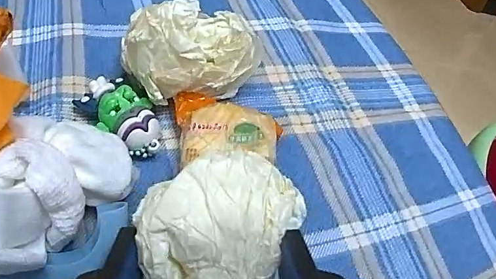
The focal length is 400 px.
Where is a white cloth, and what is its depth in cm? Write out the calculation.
Pixel: (211, 230)
Edge pixels: (142, 201), (273, 274)
Apparent span = √((273 - 142)² + (274 - 201)²) = 150 px
Actual span ≈ 4.4 cm
Distance from the camera = focal length · actual span / apparent span = 400 · 4.4 / 150 = 11.7 cm
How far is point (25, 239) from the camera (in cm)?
11.9
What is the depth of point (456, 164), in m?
0.21
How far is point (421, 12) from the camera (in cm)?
162.4
